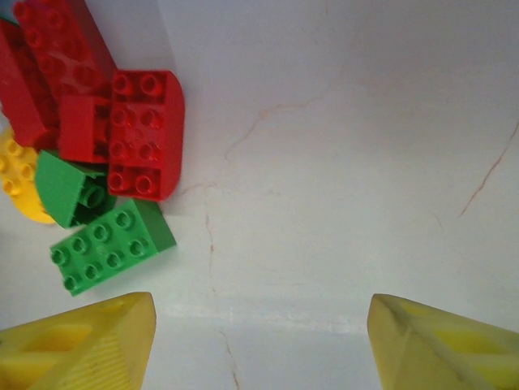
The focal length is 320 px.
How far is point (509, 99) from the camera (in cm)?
13.3
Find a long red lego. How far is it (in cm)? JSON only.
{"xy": [148, 106], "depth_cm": 15.3}
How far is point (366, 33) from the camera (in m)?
0.145
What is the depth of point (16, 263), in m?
0.211
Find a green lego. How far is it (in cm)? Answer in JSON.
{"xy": [73, 190], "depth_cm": 15.6}
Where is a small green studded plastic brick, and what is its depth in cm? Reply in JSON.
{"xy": [132, 233], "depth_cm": 16.2}
